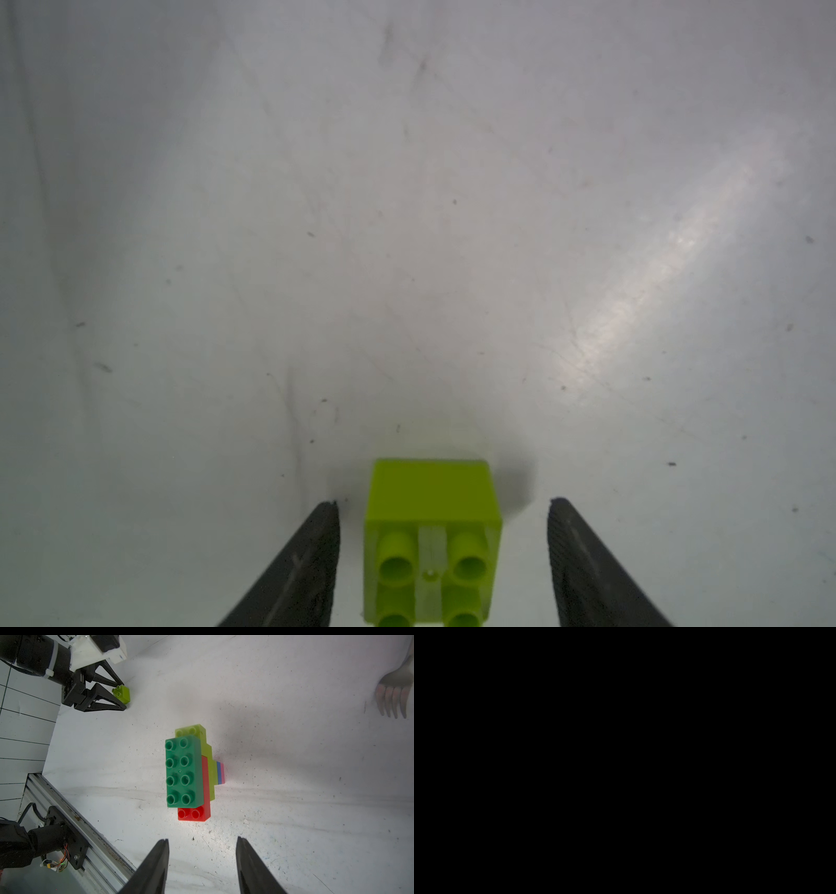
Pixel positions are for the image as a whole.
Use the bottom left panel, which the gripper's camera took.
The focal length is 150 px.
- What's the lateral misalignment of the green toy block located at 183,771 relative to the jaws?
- Left: 0.7in
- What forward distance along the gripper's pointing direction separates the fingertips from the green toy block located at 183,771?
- 2.3in
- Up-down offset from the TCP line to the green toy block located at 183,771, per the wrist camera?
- Up: 0.8in
